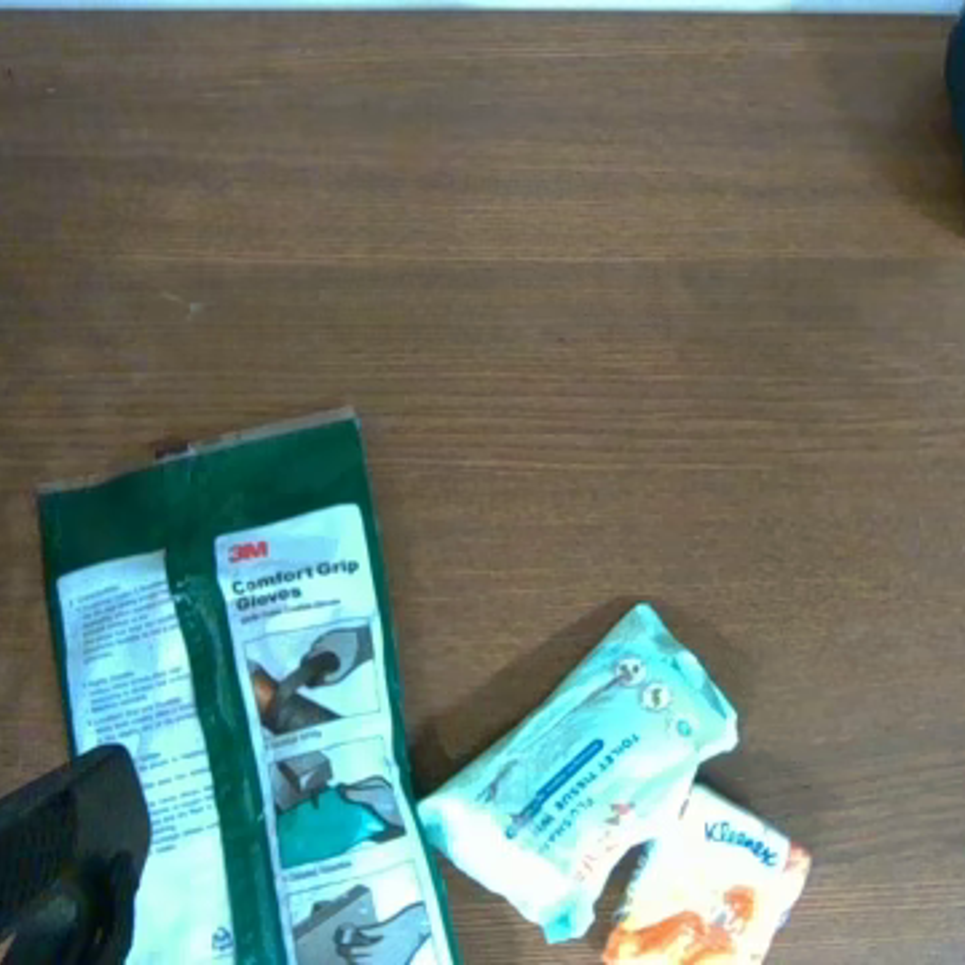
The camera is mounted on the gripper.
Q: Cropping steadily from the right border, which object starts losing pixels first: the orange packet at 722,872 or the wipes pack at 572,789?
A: the orange packet
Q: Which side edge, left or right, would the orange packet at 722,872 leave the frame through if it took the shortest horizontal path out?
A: right
